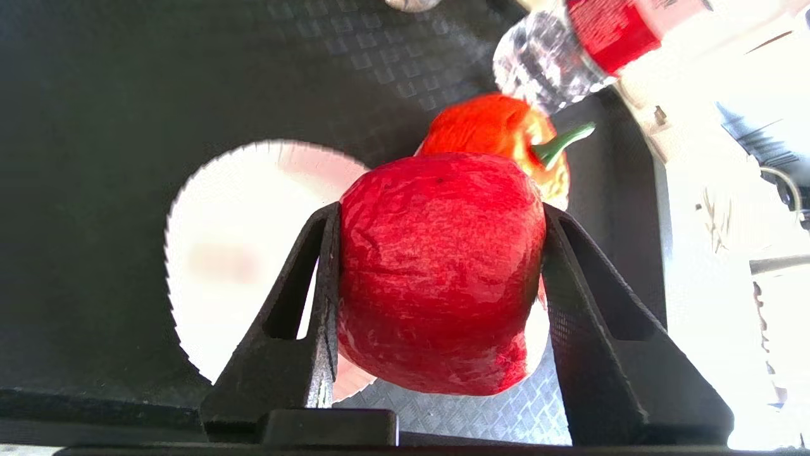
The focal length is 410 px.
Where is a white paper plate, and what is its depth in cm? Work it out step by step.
Location: (234, 253)
Endpoints: (174, 318), (300, 141)
Apparent size = sqrt((300 - 174)^2 + (318 - 141)^2) = 217 px
Physical size: about 8.4 cm
Distance = focal length * physical size / apparent size = 410 * 8.4 / 217 = 15.9 cm
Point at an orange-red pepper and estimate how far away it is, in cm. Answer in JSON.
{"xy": [487, 126], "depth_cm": 18.7}
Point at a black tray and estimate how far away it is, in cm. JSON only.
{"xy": [126, 95], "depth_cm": 15.7}
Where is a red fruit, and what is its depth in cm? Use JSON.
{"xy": [436, 272], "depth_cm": 9.2}
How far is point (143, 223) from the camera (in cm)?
15.1
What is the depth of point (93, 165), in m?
0.147
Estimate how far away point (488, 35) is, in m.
0.300
